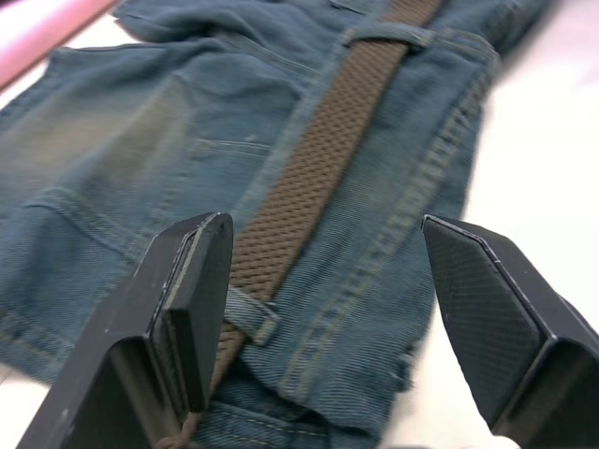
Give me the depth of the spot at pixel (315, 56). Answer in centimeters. 27.0
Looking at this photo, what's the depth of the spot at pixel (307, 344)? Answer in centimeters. 14.8
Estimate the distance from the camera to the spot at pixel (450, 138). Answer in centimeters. 19.2
